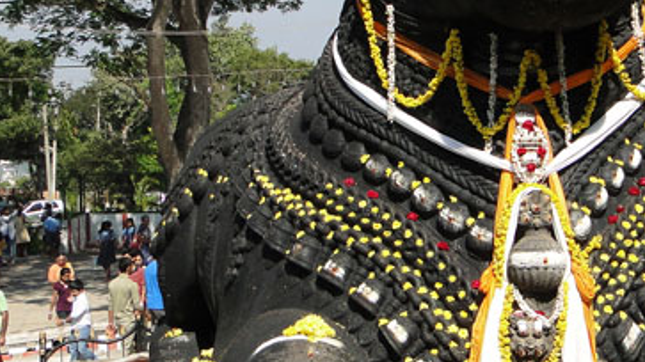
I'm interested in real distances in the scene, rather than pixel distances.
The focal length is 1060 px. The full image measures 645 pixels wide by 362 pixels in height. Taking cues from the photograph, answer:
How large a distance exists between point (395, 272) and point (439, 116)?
0.59 m

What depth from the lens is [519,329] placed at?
3.46 meters

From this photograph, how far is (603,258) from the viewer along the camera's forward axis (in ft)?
12.0

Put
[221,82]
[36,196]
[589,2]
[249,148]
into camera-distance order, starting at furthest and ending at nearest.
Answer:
[36,196]
[221,82]
[249,148]
[589,2]

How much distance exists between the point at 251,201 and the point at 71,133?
1911 inches

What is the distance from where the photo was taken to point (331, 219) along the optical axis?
3840mm

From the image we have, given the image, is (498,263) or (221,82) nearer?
(498,263)

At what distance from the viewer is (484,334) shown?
11.3ft

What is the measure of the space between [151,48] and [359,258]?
1529 cm

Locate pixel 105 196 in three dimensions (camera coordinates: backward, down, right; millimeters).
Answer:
(-51100, 677, -10142)

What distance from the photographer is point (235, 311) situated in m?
4.13

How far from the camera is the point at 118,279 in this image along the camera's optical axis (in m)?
12.5

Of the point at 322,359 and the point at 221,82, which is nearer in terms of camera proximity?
the point at 322,359

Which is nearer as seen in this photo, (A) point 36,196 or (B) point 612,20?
(B) point 612,20

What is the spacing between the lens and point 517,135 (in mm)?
3694

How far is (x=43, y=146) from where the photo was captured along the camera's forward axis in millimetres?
46865

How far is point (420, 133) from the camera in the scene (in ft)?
12.4

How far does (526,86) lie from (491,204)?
17.5 inches

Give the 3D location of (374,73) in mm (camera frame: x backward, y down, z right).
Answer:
(-3974, -404, 194)

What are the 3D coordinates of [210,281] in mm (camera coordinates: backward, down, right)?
(-4587, 423, -470)

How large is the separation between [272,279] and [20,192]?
59.9 metres

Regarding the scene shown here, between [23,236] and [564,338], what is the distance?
26280 millimetres

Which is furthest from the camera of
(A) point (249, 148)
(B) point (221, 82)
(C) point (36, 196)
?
(C) point (36, 196)
